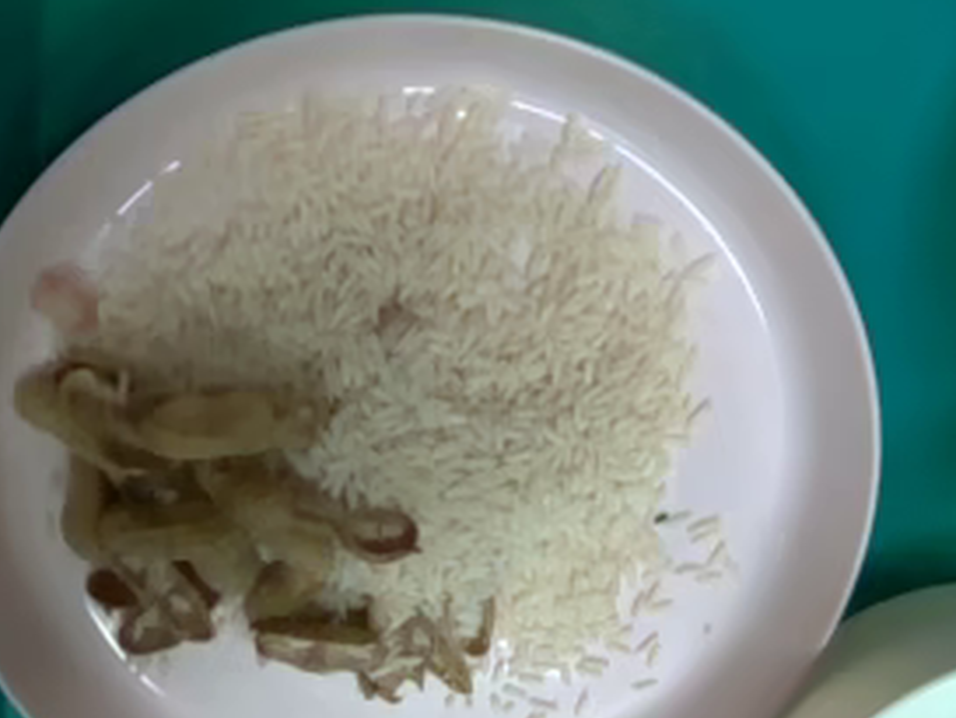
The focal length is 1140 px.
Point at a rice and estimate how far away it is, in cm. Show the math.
Pixel: (383, 260)
Edges: (235, 130), (657, 565)
Apparent span = sqrt((657 - 235)**2 + (565 - 130)**2) = 606 px
Real span ~ 12.3 cm
Distance from the camera = focal length * real span / apparent span = 1140 * 12.3 / 606 = 23.1 cm
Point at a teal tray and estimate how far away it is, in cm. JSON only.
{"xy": [880, 22], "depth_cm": 21.1}
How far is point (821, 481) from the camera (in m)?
0.23
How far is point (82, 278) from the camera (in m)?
0.21
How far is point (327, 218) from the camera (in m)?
0.21
